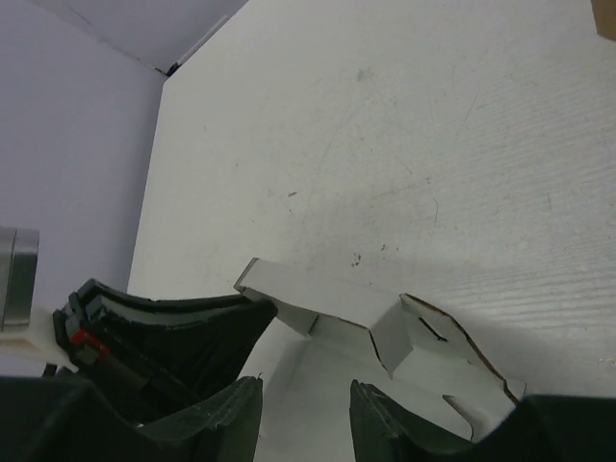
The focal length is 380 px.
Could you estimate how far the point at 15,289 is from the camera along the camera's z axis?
17.5cm

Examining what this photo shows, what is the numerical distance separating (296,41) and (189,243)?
0.902 feet

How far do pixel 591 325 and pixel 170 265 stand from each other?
0.459 meters

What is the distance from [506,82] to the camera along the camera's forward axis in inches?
9.31

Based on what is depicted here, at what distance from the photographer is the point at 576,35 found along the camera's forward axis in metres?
0.214

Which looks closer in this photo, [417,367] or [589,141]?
[589,141]

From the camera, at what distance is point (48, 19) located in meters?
0.660

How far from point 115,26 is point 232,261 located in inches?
22.70

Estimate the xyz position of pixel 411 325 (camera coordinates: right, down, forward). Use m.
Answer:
(0.067, 0.061, 0.242)

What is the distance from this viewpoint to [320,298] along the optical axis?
0.210 metres

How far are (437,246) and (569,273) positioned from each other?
0.241ft

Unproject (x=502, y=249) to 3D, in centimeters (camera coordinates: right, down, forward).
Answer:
(11.2, 1.1, 21.4)

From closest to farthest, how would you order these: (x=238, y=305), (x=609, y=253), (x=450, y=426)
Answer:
(x=609, y=253) < (x=450, y=426) < (x=238, y=305)

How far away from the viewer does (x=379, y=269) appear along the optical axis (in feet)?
0.887

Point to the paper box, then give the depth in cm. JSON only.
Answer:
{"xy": [385, 318], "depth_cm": 18.6}

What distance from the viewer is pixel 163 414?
0.701ft

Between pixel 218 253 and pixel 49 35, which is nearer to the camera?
pixel 218 253

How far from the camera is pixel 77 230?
63.4cm
